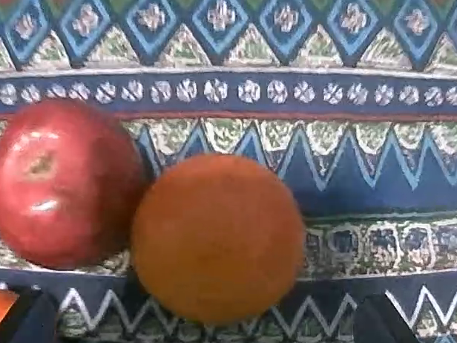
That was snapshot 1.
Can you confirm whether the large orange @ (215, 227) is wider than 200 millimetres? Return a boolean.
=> false
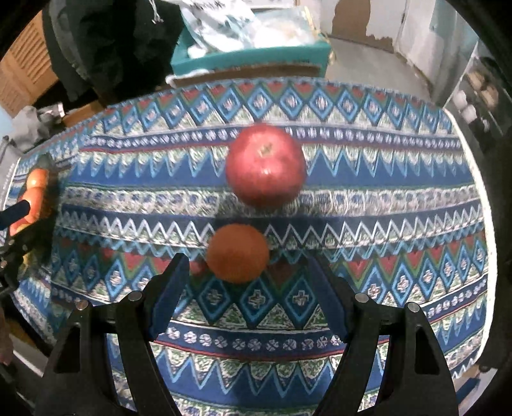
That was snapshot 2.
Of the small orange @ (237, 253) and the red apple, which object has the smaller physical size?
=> the small orange
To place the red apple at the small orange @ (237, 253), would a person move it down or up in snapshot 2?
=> down
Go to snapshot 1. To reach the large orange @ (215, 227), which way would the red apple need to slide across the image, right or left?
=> right
